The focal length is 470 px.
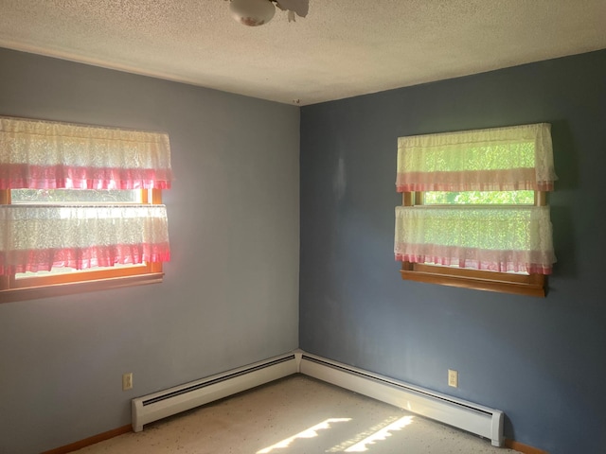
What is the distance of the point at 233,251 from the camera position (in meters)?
3.71

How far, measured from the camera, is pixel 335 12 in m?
2.05

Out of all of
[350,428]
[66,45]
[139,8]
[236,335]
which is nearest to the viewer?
[139,8]

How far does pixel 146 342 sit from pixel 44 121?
5.04ft

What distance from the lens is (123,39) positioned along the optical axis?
7.95ft

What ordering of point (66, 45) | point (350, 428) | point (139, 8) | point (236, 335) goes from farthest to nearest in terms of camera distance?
1. point (236, 335)
2. point (350, 428)
3. point (66, 45)
4. point (139, 8)

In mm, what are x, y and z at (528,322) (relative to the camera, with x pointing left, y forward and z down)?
(-1375, 2875, 579)

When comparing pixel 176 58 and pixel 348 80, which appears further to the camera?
pixel 348 80

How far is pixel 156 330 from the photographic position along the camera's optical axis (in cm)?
326

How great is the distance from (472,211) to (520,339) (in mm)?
838

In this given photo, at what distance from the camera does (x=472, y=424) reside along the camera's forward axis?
3010 millimetres

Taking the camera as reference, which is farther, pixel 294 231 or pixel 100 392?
pixel 294 231

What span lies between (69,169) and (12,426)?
1.48 metres

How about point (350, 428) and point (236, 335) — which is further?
point (236, 335)

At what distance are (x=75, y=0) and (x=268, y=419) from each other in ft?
8.95

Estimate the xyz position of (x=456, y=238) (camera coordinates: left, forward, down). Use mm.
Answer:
(-1004, 3082, 77)

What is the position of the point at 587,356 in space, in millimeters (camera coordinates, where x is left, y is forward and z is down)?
(-1603, 2660, 728)

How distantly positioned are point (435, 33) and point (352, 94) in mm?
1385

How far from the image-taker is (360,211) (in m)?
3.76

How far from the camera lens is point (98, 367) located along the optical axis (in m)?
2.97

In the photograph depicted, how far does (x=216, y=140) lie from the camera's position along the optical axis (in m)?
3.55

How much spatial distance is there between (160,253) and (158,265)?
18 cm

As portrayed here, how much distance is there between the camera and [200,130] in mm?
3449
